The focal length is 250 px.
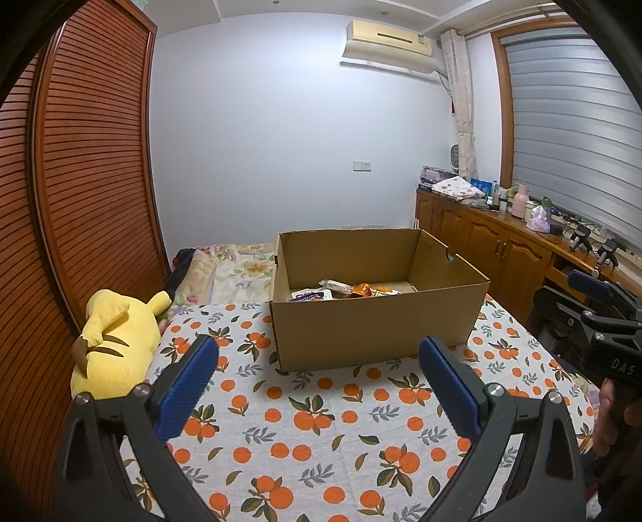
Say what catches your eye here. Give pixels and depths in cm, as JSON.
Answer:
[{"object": "snacks", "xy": [345, 290], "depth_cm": 47.1}, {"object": "cardboard box", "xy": [377, 333], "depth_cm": 29.6}]

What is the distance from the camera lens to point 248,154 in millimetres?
1835

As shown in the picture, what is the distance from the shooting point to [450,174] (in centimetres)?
187.1

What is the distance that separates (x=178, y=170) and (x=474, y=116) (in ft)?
8.76

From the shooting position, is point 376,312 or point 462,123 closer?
point 376,312

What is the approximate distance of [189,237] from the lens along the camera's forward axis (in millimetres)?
2043

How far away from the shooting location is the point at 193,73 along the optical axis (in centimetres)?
139.3

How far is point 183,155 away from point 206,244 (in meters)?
0.84

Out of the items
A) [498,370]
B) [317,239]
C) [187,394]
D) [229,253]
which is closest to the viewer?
[187,394]

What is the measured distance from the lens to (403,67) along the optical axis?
1611 mm

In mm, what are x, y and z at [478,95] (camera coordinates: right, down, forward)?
(1409, -1503, 1432)

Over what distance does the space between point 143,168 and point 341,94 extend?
166.5 centimetres

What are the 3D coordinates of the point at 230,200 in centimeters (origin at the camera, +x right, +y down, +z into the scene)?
(-76.4, -56.2, 197.8)

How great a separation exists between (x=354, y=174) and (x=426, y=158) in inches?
30.58

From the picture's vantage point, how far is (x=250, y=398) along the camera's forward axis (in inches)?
10.74

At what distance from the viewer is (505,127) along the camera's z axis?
1.29m

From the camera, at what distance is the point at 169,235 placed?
1.99m

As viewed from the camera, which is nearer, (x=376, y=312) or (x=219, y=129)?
(x=376, y=312)
